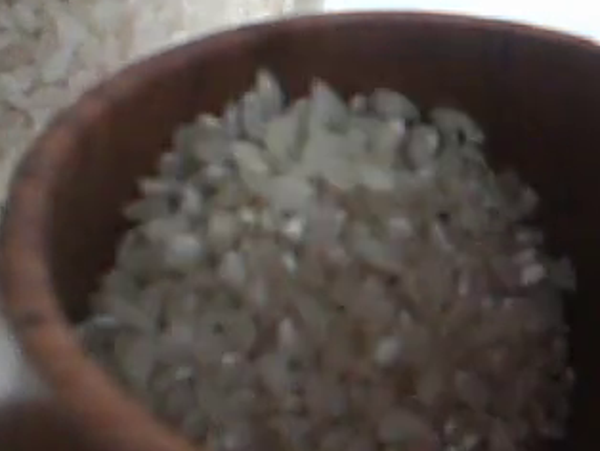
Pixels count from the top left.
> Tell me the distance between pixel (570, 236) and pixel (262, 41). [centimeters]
Around 4.4cm.
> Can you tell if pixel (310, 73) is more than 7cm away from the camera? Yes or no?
Yes.
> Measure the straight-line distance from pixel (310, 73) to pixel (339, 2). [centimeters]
Around 14.0cm.
